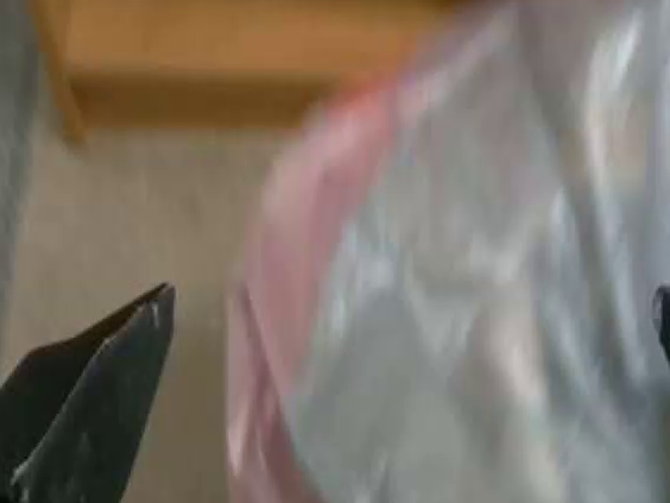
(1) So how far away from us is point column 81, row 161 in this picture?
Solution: about 48.7 cm
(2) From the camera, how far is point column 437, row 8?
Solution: about 53.0 cm
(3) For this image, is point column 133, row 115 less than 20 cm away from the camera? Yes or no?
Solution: no
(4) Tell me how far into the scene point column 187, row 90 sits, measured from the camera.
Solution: about 47.2 cm
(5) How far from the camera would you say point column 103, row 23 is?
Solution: about 46.2 cm
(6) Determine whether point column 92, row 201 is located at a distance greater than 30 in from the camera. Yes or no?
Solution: no
